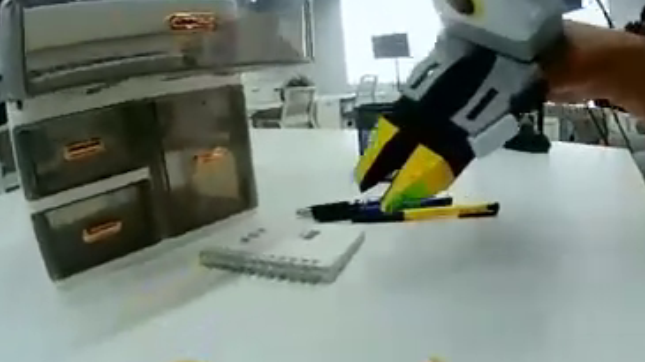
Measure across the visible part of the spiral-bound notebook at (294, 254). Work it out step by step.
Physical size: about 11.9 cm
Endpoints: (200, 254), (352, 254)
Size in the image = 352 - 200 = 152 px
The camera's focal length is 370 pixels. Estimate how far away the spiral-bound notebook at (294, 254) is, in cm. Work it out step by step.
Depth = focal length * physical size / size in the image = 370 * 11.9 / 152 = 29.0 cm
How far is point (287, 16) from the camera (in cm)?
25.5
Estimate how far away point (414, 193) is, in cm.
22.4
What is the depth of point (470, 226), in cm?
30.9
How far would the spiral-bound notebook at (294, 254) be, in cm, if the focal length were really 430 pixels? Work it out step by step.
Depth = focal length * physical size / size in the image = 430 * 11.9 / 152 = 33.7 cm
